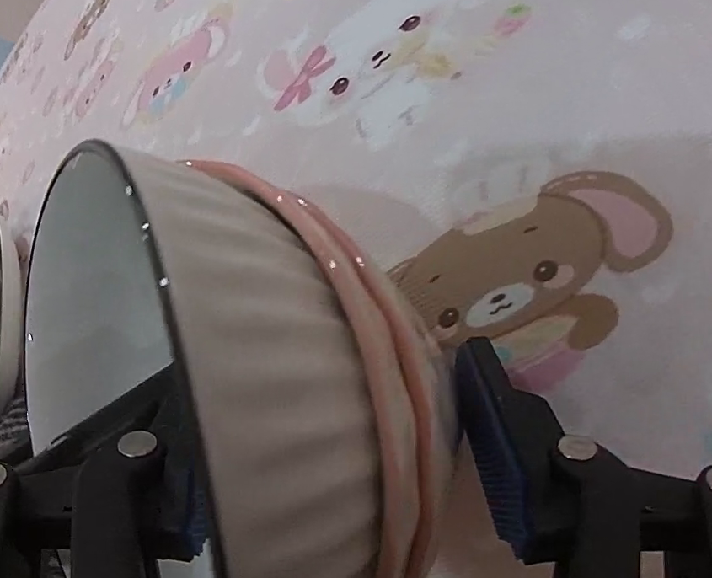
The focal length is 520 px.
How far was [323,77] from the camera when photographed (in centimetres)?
18.1

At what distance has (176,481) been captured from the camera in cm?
7.6

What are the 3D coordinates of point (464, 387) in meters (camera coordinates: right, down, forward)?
(0.022, 0.021, 0.105)

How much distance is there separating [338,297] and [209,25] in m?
0.217

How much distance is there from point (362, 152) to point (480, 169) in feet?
0.143

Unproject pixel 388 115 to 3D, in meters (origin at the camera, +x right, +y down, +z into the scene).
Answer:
(0.011, -0.056, 0.163)

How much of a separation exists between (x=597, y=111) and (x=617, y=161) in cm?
1.5

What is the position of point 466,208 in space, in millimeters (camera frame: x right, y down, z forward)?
(32, -23, 144)

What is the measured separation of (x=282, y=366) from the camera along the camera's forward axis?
0.066 meters

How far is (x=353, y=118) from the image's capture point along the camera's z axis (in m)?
0.171

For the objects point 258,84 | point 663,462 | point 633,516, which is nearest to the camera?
point 633,516

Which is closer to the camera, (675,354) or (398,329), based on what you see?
(398,329)

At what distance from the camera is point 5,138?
45.4 cm

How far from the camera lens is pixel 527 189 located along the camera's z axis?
0.438 ft

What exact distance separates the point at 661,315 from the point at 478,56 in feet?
0.307

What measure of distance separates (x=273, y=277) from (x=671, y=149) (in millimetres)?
105

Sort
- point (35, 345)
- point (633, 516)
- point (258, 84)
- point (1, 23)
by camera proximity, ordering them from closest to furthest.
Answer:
point (633, 516) < point (35, 345) < point (258, 84) < point (1, 23)

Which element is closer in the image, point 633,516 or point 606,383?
point 633,516

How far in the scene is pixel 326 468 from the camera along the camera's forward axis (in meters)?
0.066

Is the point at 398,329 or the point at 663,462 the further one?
the point at 663,462

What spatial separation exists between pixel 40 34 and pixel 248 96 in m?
0.438

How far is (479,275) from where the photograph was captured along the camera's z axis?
0.140m

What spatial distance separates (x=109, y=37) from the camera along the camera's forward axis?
0.313 meters
